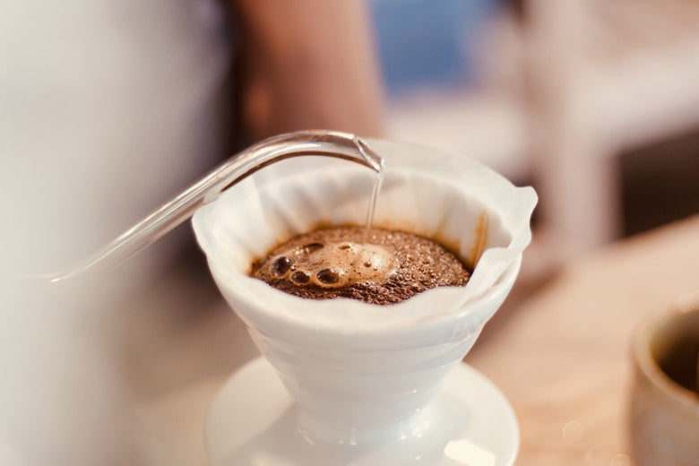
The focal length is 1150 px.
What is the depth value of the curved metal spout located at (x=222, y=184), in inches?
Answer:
~15.5 in
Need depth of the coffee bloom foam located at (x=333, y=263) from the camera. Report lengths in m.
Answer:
~0.400 m
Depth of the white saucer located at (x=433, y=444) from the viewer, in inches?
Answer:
~16.4 in
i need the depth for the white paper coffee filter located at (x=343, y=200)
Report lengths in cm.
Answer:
~43.2 cm
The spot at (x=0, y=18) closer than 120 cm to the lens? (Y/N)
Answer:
Y
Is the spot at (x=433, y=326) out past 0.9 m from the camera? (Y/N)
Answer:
N
